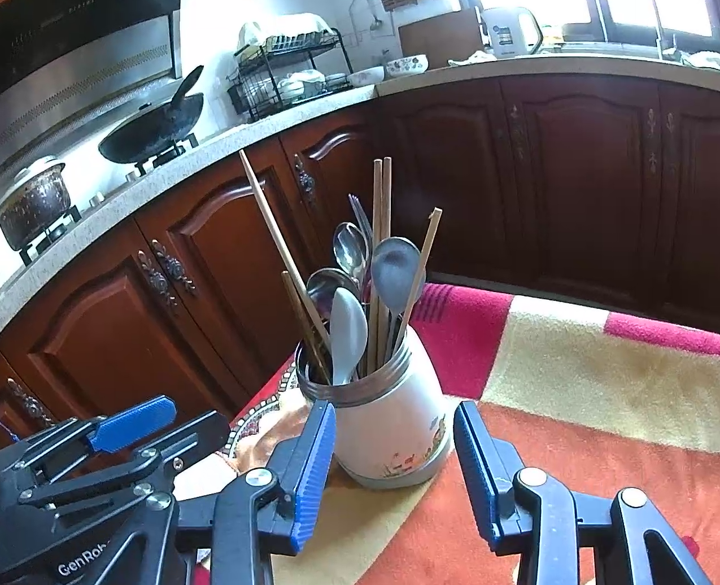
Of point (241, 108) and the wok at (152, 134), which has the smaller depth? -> The wok at (152, 134).
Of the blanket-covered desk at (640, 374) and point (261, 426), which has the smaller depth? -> The blanket-covered desk at (640, 374).
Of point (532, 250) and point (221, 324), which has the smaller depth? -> Point (221, 324).
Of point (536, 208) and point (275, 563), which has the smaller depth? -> Point (275, 563).
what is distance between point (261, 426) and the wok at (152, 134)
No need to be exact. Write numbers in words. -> Thirty inches.
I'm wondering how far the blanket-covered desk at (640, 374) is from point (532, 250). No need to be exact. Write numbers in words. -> Thirty-three inches.
